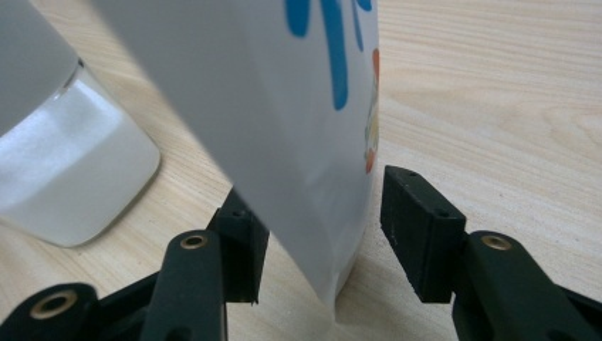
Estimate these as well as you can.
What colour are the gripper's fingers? The gripper's fingers are black.
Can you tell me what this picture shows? A black two-fingered gripper is positioned around a white package with blue markings, with a rounded white object to the left on a pale wood-grain surface.
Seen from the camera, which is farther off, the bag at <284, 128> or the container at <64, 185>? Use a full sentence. Of the bag at <284, 128> and the container at <64, 185>, the one sitting further away is the container.
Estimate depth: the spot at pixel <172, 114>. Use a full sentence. The spot at pixel <172, 114> sits 0.200 m from the camera.
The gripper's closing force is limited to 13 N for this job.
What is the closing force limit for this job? The closing force limit is 13 N.
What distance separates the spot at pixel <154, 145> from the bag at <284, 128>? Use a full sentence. The 3D distance between the spot at pixel <154, 145> and the bag at <284, 128> comes to 0.159 m.
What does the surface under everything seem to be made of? Light wood or a wood-look laminate.
